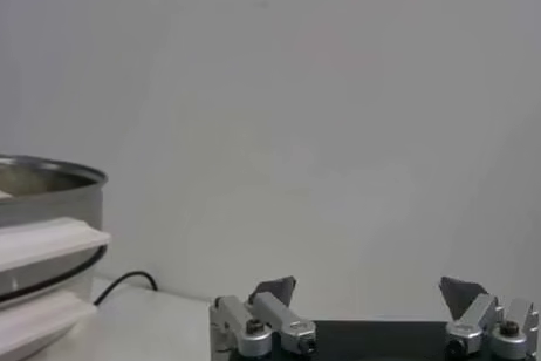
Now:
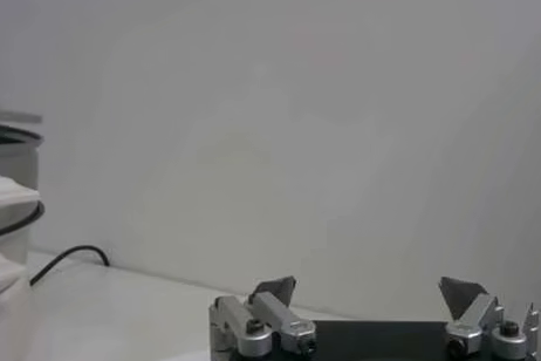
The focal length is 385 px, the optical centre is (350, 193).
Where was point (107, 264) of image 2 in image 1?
[155, 288]
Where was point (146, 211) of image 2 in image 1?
[194, 237]
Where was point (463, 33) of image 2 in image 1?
[512, 56]
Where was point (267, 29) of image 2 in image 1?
[312, 58]
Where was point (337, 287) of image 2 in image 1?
[384, 315]
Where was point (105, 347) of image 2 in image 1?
out of view
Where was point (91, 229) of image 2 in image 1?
[142, 254]
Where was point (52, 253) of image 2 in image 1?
[110, 279]
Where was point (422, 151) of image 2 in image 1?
[470, 177]
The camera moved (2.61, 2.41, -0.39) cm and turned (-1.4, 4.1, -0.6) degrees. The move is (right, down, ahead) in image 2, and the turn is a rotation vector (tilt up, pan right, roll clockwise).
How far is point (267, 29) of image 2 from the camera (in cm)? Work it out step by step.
Match in image 1: (312, 58)
Lens distortion: small
Without the rotation = (312, 58) rotated by (1.4, -4.1, 0.6) degrees = (285, 45)
Disparity in x = 285 - 267 = 18 px
Pixels from centre = 285 - 350 = -65 px
Depth = (focal length · move right - pixels from centre · move ahead) / disparity = (385 · 2.61 - (-65) · (-0.39)) / 18 = (1004.85 - 25.35) / 18 = 979.5 / 18 = 54.4 cm
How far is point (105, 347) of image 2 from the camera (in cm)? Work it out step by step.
Match in image 1: out of view, so can't triangulate
Depth by eye ≈ 42.6 cm
